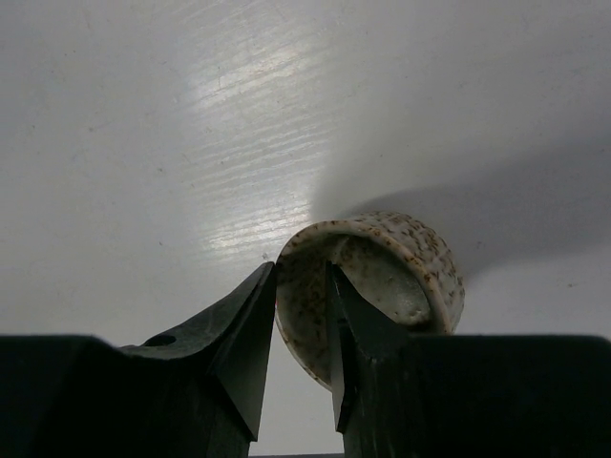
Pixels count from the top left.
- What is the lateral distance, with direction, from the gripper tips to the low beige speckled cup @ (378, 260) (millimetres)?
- right by 35mm
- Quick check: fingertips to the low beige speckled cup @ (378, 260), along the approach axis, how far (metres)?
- 0.016m
